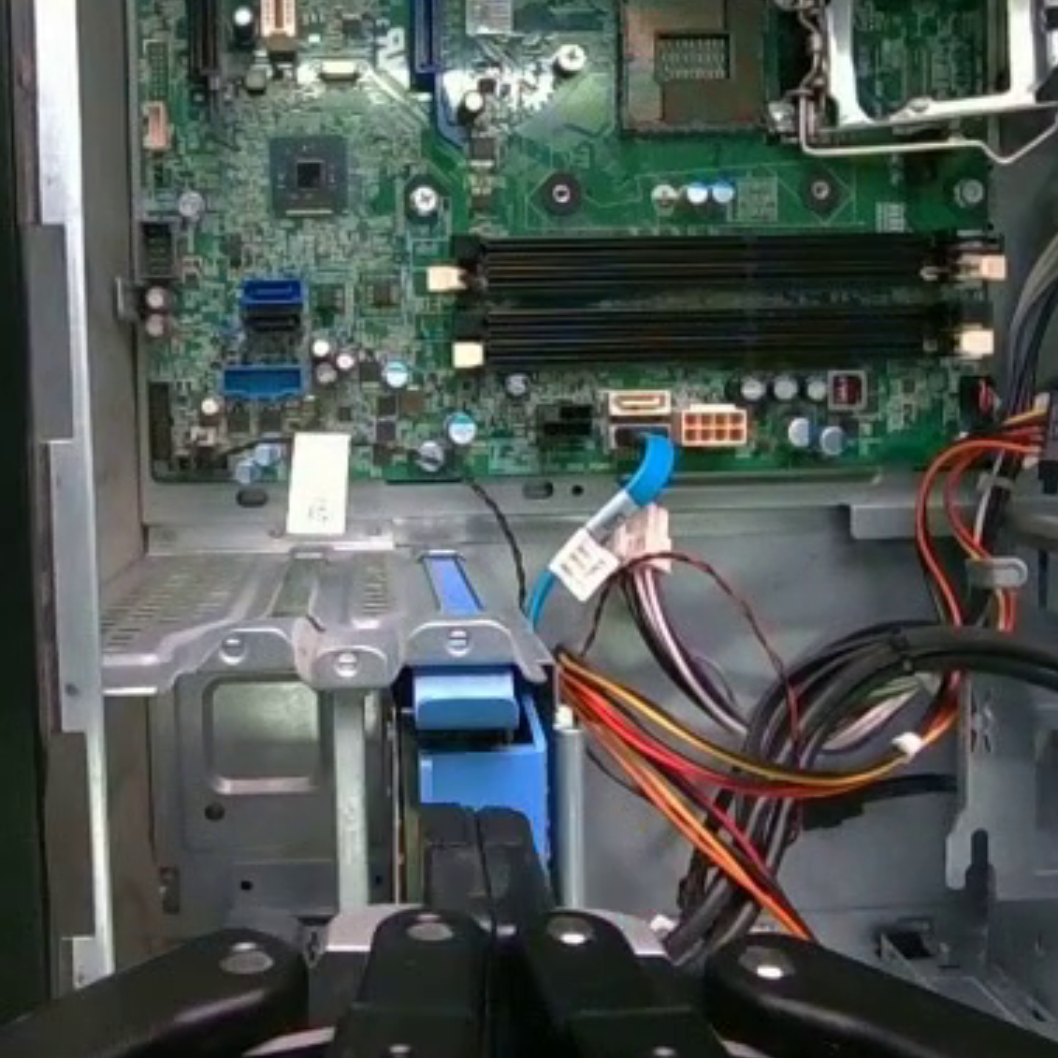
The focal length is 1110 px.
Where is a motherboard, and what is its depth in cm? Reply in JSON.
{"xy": [500, 203], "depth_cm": 31.6}
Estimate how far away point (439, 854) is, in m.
0.14
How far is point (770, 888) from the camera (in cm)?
26.8
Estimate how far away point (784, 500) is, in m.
0.33
